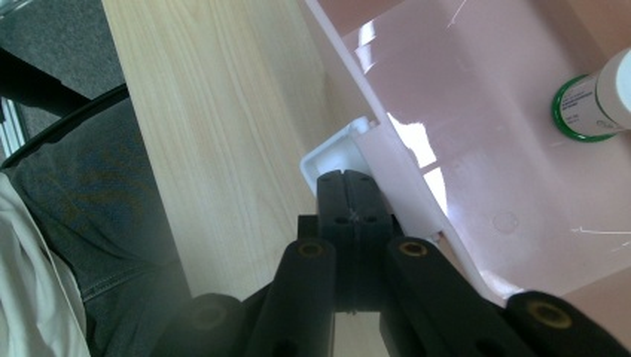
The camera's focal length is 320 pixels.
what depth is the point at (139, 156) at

32.2cm from the camera.

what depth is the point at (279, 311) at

5.5cm from the camera.

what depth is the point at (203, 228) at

23.0cm from the camera.

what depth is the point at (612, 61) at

14.4cm from the camera.

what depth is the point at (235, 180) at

22.7cm from the camera.

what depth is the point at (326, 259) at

6.9cm from the camera.

